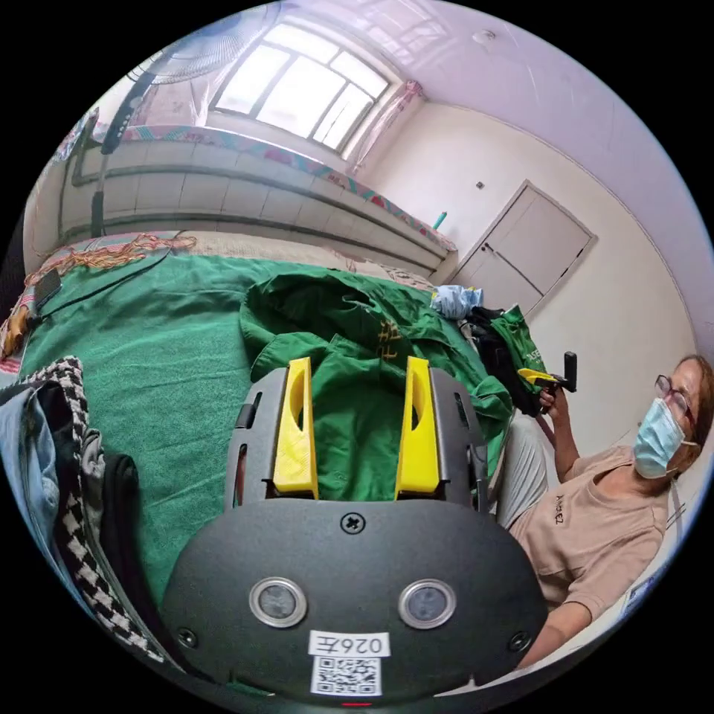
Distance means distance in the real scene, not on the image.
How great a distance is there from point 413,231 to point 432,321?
1.81m

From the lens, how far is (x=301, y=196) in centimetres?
113.3

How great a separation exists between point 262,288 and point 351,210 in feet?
4.90

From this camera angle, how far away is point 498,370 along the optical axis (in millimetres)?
953

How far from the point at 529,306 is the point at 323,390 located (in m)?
3.20

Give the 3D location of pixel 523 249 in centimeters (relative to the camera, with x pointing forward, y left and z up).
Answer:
(209.0, -226.0, 157.9)

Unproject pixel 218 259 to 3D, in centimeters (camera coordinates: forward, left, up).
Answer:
(48.2, 41.1, 30.3)

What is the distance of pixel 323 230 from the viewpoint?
57.86 inches

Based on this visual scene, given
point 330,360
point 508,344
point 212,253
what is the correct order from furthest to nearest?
point 508,344 > point 212,253 > point 330,360

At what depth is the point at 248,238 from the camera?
69.7 cm

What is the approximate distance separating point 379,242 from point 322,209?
31.55 inches

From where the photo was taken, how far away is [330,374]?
33.7cm

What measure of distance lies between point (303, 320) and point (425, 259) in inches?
110.66

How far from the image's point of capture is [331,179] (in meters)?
1.12

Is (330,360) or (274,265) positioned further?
(274,265)

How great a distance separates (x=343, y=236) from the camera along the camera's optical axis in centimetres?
163.9

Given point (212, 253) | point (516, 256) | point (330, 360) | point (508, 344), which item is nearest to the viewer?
point (330, 360)

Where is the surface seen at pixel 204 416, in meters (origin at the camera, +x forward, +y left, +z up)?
(0.264, 0.238, -0.079)

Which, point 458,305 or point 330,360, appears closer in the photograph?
point 330,360

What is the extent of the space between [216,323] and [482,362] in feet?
3.86

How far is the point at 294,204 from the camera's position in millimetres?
1160

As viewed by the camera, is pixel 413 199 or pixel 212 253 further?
pixel 413 199

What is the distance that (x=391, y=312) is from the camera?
27.71 inches
